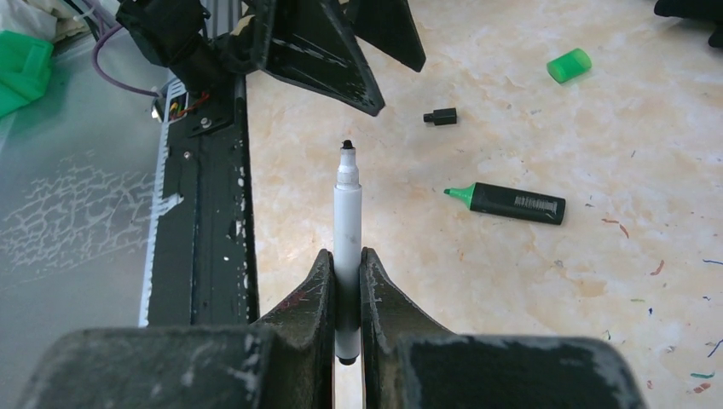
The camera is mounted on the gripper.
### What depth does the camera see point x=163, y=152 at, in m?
around 0.496 m

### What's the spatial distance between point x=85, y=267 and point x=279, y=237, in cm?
around 26.0 cm

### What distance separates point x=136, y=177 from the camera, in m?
around 0.490 m

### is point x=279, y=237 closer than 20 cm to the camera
nope

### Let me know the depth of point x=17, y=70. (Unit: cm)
around 67.5 cm

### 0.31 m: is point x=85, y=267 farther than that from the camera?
yep

